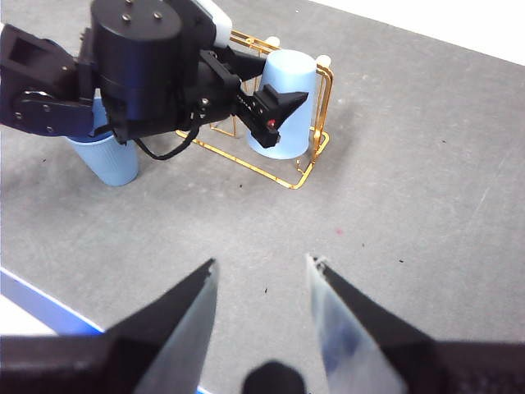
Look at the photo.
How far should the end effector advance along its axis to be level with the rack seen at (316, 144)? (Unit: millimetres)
422 millimetres forward.

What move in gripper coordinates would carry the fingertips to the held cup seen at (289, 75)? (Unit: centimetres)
It's 2.1 centimetres right, 5.2 centimetres up and 25.6 centimetres forward in the gripper's frame.

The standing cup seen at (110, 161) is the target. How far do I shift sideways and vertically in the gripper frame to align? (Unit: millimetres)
Shift 207 millimetres left and 62 millimetres down.

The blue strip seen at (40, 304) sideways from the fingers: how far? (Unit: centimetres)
It's 27.4 centimetres left.

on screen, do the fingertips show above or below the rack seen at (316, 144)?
The fingertips appear below the rack seen at (316, 144) in the photo.

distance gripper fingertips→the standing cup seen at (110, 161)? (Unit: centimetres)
Estimated at 41.5 centimetres.

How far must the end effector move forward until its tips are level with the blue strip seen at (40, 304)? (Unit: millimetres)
254 millimetres along the approach axis.

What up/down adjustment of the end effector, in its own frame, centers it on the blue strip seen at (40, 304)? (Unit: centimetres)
The gripper should go 21.2 centimetres down.

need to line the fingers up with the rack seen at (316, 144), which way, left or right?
Confirmed: right.

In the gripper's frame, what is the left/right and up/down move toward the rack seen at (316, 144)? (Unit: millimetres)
The in-plane displacement from the gripper axis to the rack seen at (316, 144) amounts to 71 millimetres right and 54 millimetres down.

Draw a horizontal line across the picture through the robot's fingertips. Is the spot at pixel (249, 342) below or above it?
The spot at pixel (249, 342) appears below the robot's fingertips in the picture.

